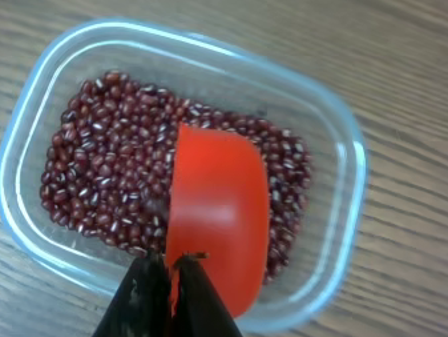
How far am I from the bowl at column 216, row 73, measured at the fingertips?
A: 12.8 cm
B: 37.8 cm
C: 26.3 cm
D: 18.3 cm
A
